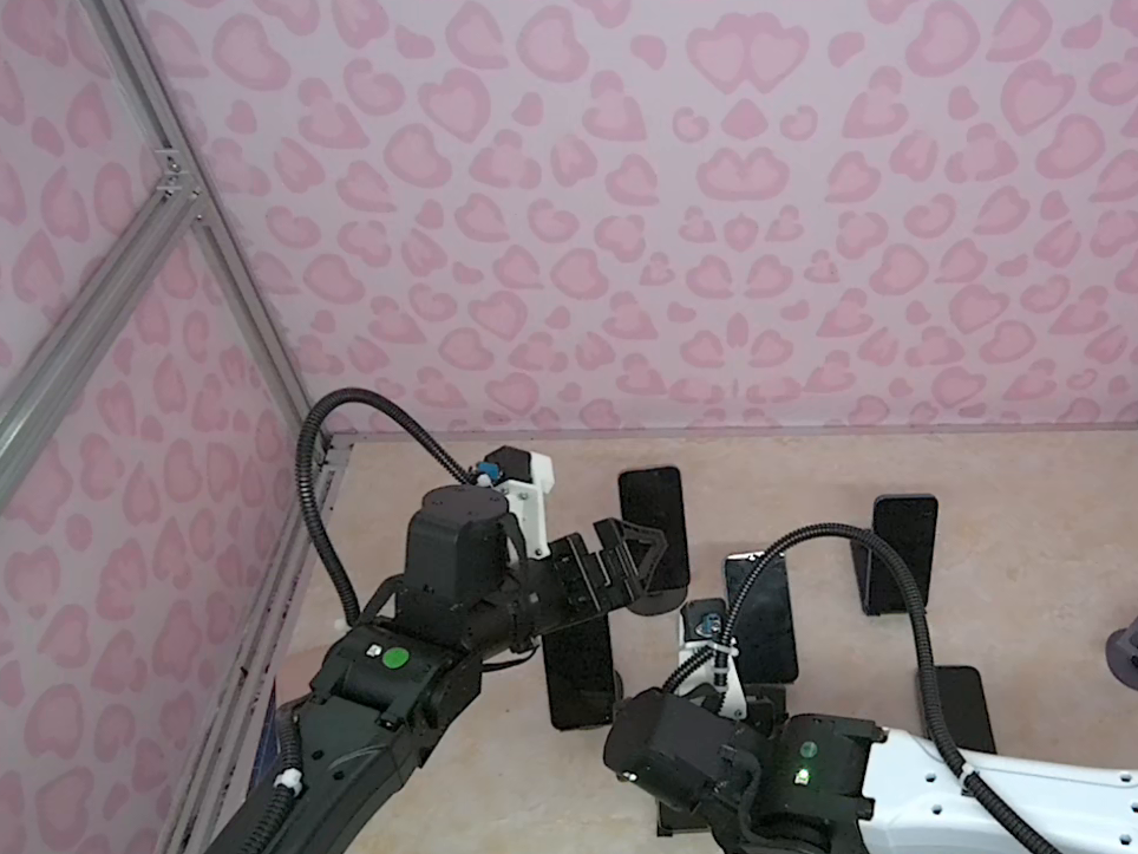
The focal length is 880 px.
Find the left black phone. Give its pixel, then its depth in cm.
(579, 665), 90.9 cm
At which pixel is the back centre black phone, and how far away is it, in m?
(653, 495), 0.972 m
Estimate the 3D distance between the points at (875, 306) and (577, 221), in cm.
38.2
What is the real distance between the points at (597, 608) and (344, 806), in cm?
22.6
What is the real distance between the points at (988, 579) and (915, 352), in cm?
31.5
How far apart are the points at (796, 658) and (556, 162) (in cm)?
60.2
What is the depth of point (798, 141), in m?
0.953
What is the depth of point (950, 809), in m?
0.483
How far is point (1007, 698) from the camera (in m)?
0.981
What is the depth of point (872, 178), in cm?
98.9
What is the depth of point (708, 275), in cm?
107.4
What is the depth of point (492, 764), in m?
0.927
